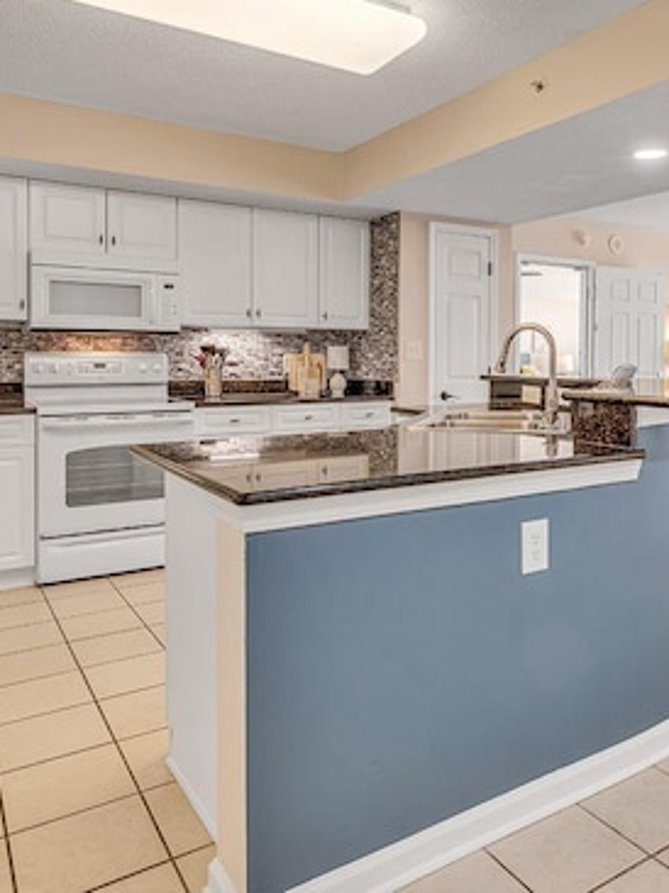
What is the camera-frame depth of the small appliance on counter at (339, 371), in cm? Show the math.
Opposite edges: (337, 344), (337, 398)
Actual size across the view ~ 37.4 cm
Size in pixels = 398 - 344 = 54 px
Focal length ~ 750 px
Depth = focal length * actual size / size in pixels = 750 * 37.4 / 54 = 519.4 cm
